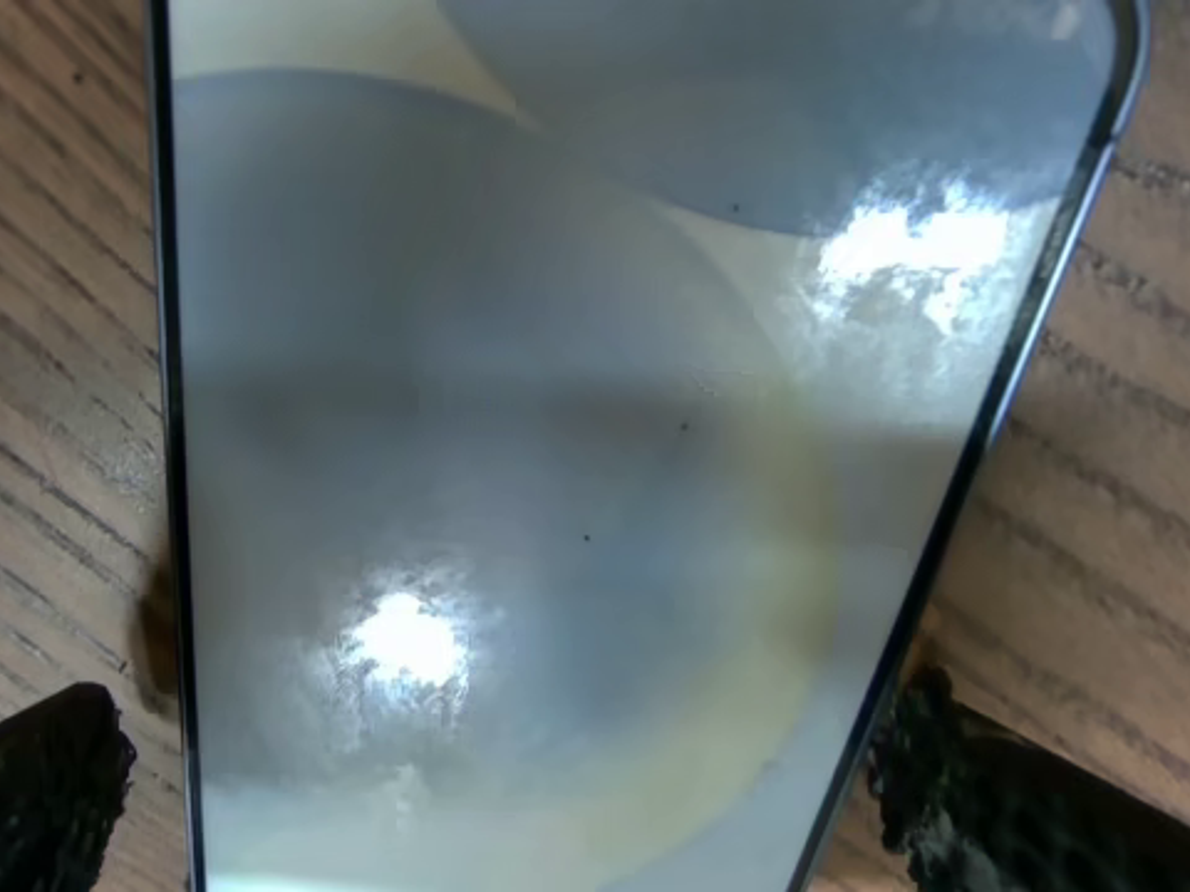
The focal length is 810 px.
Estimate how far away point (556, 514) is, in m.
0.08
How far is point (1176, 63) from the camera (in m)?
0.07
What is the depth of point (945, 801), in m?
0.09
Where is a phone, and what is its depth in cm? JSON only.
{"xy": [611, 256], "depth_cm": 7.2}
